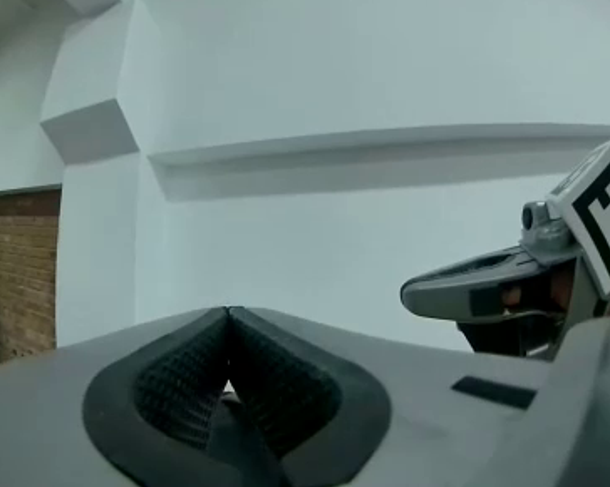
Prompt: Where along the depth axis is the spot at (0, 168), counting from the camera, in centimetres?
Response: Approximately 78.0 cm

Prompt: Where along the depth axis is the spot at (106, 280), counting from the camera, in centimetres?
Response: Approximately 73.6 cm

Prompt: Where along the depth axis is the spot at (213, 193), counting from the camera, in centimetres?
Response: Approximately 90.5 cm

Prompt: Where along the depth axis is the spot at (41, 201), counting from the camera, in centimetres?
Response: Approximately 93.3 cm

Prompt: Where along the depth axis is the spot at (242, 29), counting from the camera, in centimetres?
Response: Approximately 74.3 cm

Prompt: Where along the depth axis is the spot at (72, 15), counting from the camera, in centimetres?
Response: Approximately 77.7 cm

